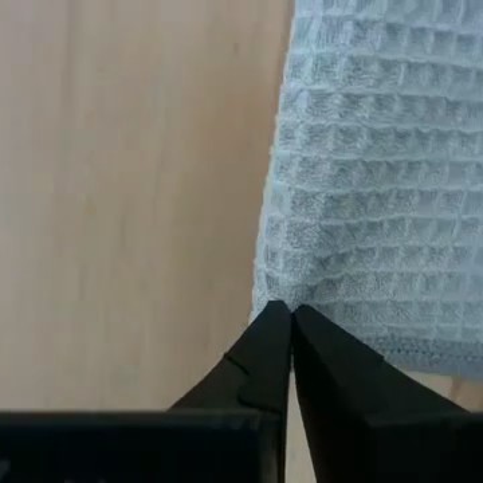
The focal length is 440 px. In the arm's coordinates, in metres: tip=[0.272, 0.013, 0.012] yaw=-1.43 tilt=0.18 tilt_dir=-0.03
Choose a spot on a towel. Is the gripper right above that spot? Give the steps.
Towel: pixel (468, 223)
Where the gripper would land: (287, 312)
Error right in the image ≈ 0.046 m
Error up in the image ≈ 0.024 m
Image right, in the arm's axes = (cos(yaw), sin(yaw)) = (cos(-1.43), sin(-1.43)) = (0.140, -0.990)
Image up, in the arm's axes = (-sin(yaw), cos(yaw)) = (0.990, 0.140)
Move = error right × image right + error up × image up = 0.046 × (0.140, -0.990) + 0.024 × (0.990, 0.140) = (0.030, -0.042) m
Target = tip + move = (0.272, 0.013) + (0.030, -0.042) = (0.302, -0.029) m
Length of the move = √(0.030² + (-0.042)²) = 0.052 m
Lined up (within 0.02 m)? 0.052 ≥ 0.02, so no
